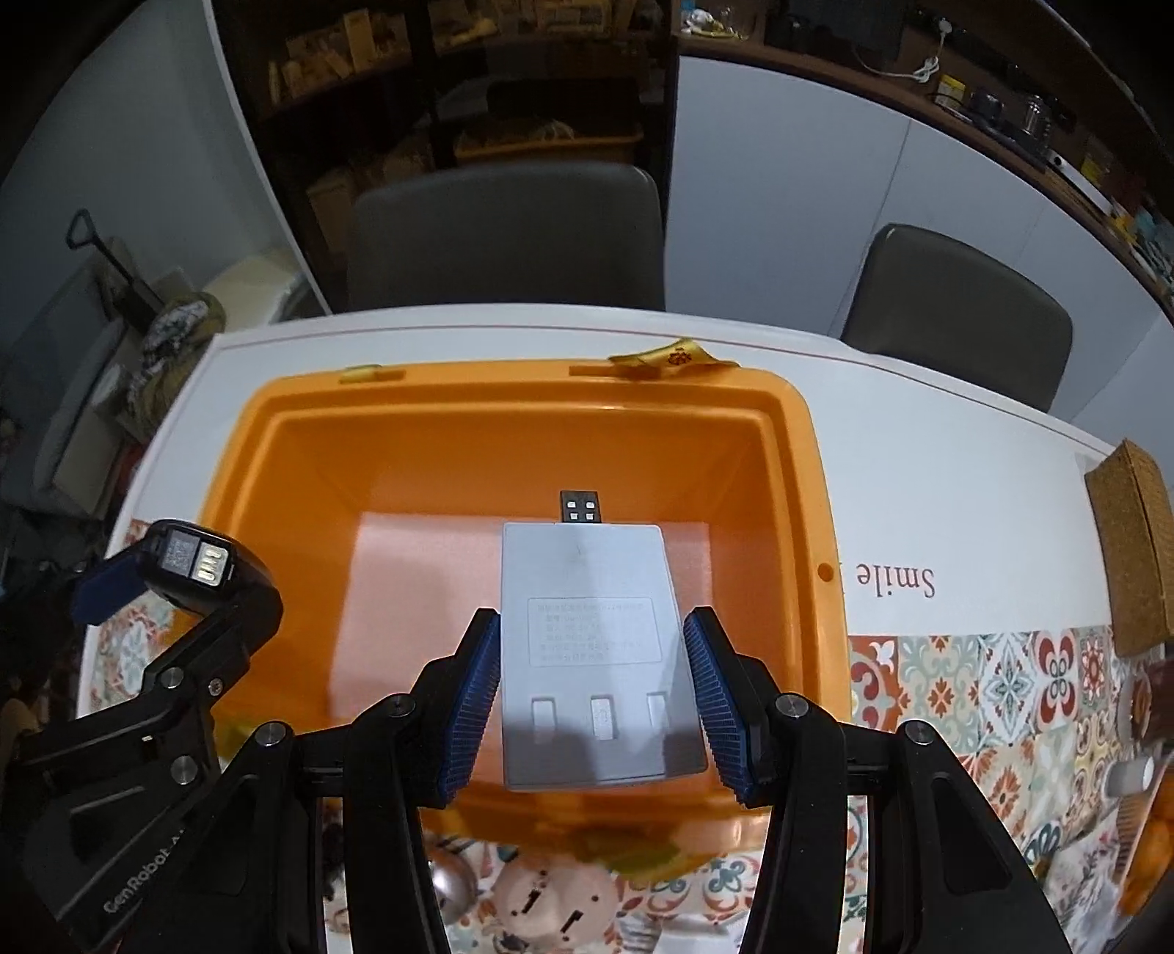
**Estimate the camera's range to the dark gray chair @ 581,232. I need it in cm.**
42.0cm.

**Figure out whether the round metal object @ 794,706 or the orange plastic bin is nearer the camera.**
The round metal object.

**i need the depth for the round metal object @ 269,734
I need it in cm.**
5.9cm.

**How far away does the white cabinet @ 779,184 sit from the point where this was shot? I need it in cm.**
57.3cm.

